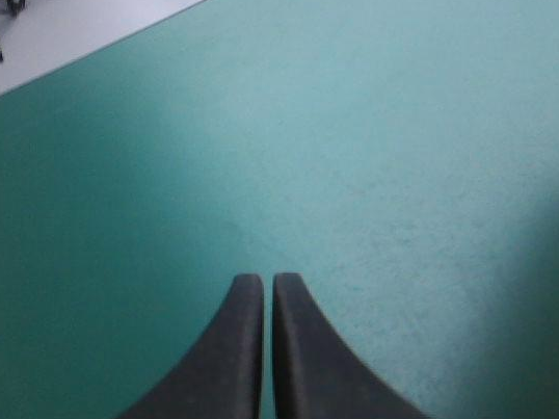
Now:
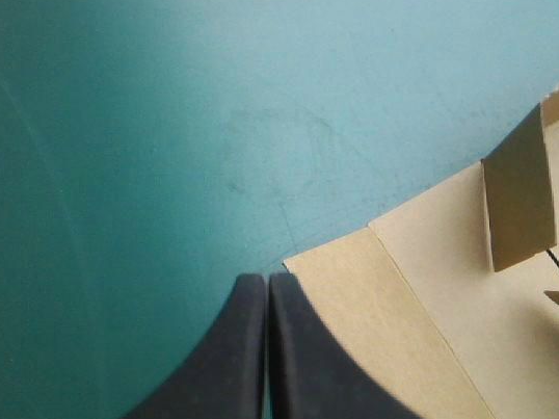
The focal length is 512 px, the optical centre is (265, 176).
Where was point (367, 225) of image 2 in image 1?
hidden
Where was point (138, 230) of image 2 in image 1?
[67, 383]
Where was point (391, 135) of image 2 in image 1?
[296, 230]
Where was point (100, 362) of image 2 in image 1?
out of view
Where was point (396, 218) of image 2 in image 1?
hidden
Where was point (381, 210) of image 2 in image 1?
hidden
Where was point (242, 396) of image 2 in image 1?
on the gripper
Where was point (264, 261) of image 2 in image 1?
hidden
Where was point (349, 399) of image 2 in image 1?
on the gripper
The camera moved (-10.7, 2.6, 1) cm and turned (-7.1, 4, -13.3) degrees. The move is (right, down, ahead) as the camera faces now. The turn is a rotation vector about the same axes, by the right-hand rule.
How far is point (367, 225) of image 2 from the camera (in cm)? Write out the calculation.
In image 1: hidden, so can't triangulate
Estimated depth ≈ 37.8 cm
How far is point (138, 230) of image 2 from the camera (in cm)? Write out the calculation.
In image 1: (67, 383)
Lens distortion: small
Corrected for the turn = (67, 383) rotated by (7.1, -4, 13.3) degrees = (-2, 264)
Shift in x = -2 - 138 = -140 px
Pixels from centre = -2 - 265 = -267 px
Depth = (focal length · move right - pixels from centre · move ahead) / shift = (512 · (-10.7) - (-267) · 1) / (-140) = (-5478.4 - (-267)) / (-140) = -5211.4 / (-140) = 37.2 cm
